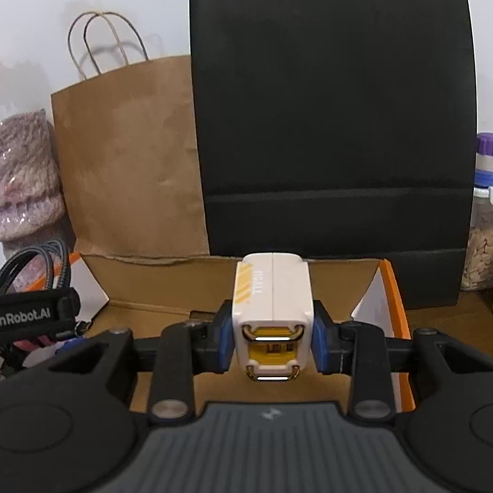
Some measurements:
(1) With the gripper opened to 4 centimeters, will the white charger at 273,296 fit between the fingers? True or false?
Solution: True
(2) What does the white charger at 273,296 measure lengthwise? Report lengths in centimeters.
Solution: Around 5.5 centimeters, longest side.
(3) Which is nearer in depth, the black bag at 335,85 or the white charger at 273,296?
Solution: The white charger.
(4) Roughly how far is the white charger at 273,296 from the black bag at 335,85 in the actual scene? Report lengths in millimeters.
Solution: Around 209 millimeters, point to point.
